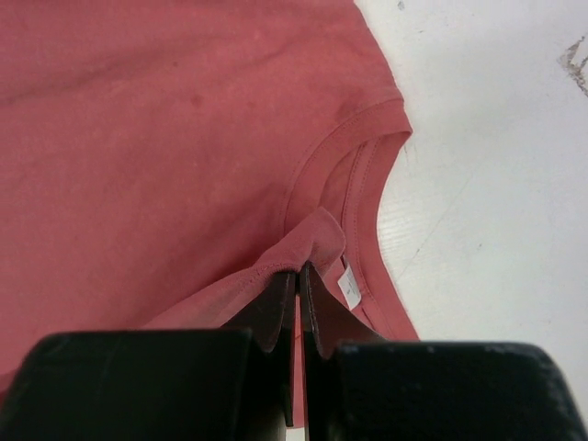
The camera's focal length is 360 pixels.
The actual distance between the spot at [412, 226] and the spot at [163, 49] is close to 0.199 metres.
Between the spot at [206, 44] and the spot at [320, 320], the object deeper in the scene is the spot at [206, 44].
The scene depth at the spot at [10, 334] is 0.245 metres.
The depth of the spot at [412, 226] is 0.260 metres.
Seen from the camera, the spot at [412, 120] lies at a depth of 0.242 metres.
